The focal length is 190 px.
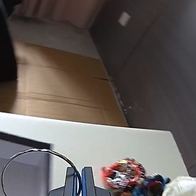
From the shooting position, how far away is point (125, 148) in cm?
32.6

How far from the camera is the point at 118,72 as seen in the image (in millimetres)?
1246

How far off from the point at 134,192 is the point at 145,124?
0.74 metres

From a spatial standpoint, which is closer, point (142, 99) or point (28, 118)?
point (28, 118)

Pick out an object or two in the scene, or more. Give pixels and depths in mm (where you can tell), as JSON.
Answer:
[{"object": "white table", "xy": [107, 137], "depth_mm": 325}, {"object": "thin metal bangle", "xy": [30, 150]}]

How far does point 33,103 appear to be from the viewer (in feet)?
2.87

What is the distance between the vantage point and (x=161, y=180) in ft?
0.92

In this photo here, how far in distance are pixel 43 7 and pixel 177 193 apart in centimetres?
150.7

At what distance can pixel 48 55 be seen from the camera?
3.891 feet

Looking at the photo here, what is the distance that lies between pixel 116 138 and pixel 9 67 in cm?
67.0

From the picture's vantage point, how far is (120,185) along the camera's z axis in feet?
0.81

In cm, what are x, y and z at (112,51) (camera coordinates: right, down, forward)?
(10.7, -33.0, 133.8)

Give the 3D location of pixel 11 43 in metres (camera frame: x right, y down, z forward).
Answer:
(-0.344, -0.233, 0.714)

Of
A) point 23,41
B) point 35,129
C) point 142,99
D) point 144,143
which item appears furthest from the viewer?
point 23,41

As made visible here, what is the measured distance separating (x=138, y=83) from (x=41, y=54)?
2.030ft

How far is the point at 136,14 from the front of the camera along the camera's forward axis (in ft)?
3.80

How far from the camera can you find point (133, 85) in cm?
109.6

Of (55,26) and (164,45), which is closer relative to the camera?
(164,45)
